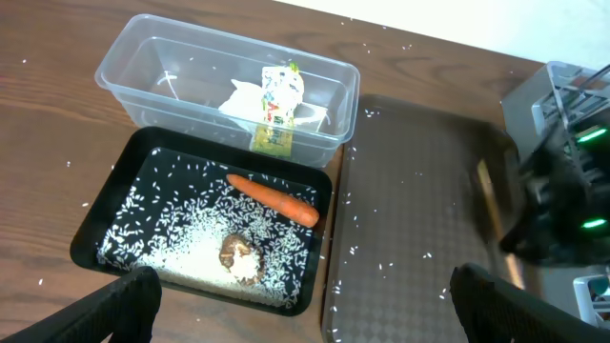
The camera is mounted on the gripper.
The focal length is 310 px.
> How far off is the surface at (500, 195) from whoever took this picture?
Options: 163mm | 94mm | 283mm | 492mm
492mm
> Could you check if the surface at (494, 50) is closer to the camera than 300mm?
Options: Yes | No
No
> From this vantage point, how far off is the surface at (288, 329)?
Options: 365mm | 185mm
365mm
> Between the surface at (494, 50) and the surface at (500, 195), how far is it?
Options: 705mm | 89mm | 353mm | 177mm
353mm
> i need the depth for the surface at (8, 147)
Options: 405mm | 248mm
405mm
